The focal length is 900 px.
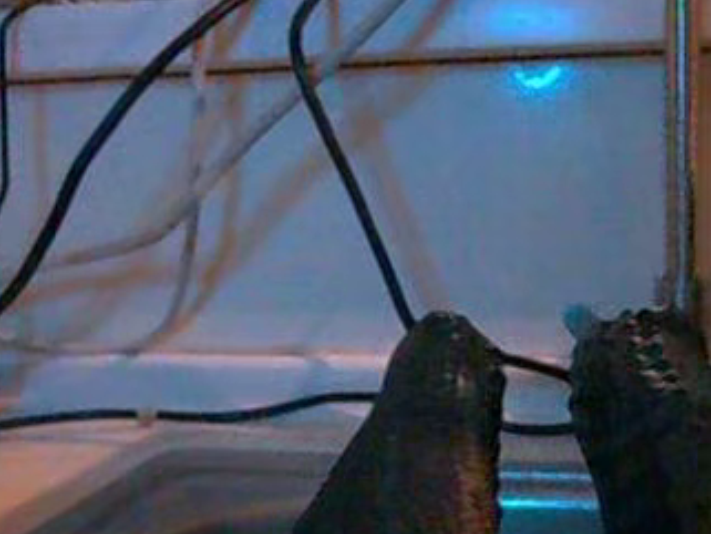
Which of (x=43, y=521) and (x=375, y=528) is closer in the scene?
(x=375, y=528)

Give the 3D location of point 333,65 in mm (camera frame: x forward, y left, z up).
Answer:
(426, 10, 95)

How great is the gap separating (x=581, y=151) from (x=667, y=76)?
0.236ft

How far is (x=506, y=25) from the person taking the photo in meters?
0.433

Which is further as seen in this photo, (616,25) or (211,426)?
(211,426)

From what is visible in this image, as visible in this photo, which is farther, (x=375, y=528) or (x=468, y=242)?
(x=468, y=242)

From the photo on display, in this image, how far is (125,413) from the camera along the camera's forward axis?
521 mm

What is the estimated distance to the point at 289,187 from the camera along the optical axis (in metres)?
0.502

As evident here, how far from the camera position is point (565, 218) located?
45.2 centimetres

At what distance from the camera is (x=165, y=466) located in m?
0.451

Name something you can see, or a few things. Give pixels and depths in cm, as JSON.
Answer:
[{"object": "tap", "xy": [676, 58], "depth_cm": 37.7}]

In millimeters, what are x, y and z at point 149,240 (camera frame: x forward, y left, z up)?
(470, 103, 13)

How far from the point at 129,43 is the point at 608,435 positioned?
456mm

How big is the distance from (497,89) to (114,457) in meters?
0.271

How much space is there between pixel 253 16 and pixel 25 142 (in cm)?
16.1

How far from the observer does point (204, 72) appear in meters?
0.478

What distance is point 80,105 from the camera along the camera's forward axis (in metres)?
0.521

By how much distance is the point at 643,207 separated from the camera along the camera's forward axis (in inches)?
17.24
